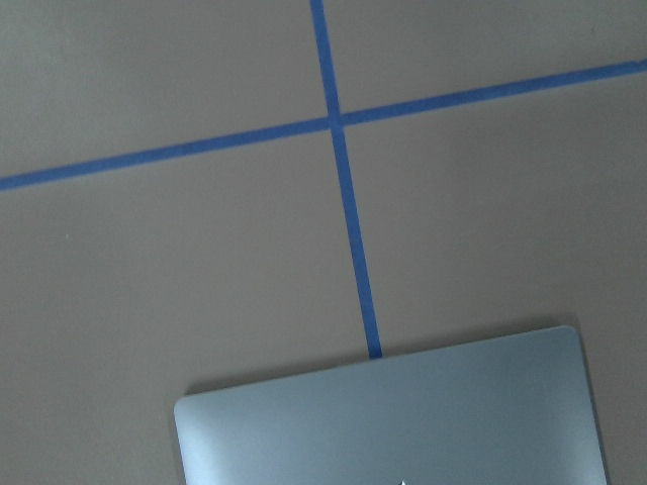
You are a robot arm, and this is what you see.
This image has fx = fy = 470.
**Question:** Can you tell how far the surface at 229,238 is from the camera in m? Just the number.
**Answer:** 0.363

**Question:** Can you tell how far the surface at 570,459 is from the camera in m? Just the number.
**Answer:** 0.343

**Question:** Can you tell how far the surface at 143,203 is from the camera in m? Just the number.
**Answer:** 0.366

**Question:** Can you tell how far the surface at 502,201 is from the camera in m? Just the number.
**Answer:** 0.357

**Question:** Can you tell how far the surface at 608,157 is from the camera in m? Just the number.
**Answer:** 0.355

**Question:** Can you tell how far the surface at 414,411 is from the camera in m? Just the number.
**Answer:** 0.349

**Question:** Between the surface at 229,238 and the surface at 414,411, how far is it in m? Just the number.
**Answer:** 0.190

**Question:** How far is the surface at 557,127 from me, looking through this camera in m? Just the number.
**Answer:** 0.357

